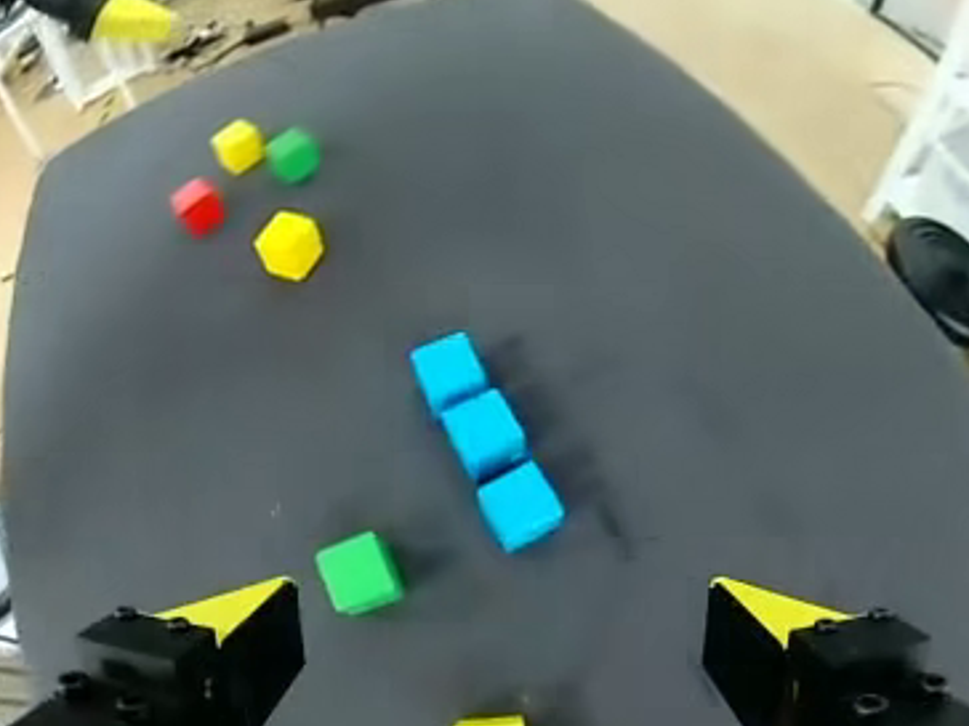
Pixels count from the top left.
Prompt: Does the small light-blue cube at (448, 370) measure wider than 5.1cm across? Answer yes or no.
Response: no

